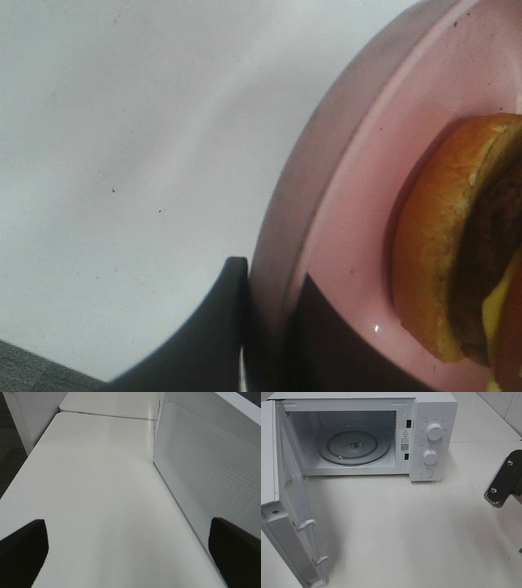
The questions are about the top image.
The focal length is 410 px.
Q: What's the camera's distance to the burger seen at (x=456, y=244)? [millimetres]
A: 127 mm
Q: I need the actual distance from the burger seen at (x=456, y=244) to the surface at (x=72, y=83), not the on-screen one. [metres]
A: 0.195 m
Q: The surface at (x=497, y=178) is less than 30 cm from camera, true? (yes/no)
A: yes
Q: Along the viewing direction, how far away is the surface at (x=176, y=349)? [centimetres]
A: 7.1 cm
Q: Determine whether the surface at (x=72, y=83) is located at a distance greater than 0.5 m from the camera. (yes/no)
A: no
